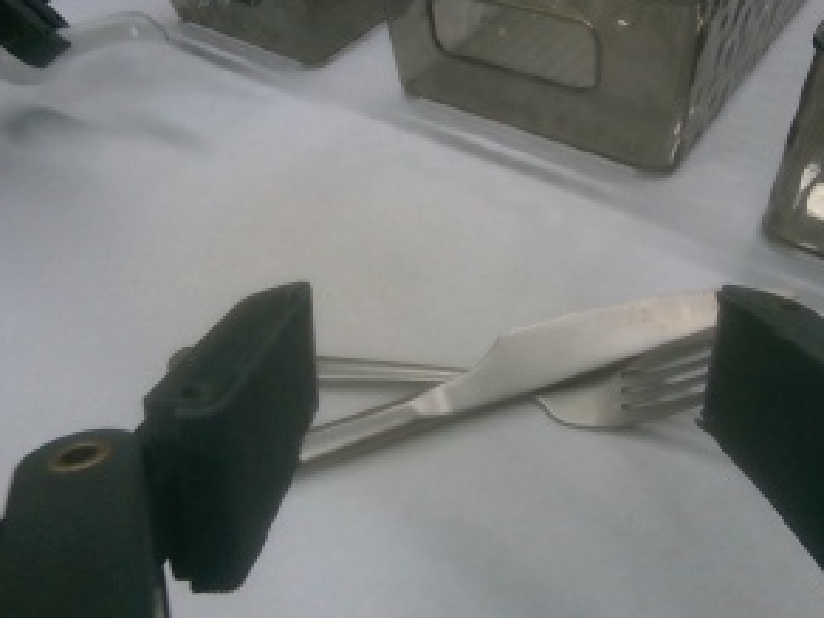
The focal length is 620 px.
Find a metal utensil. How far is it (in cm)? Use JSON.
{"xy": [562, 348], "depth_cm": 20.3}
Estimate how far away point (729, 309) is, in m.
0.095
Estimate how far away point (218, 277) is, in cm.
25.0
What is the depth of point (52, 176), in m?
0.313
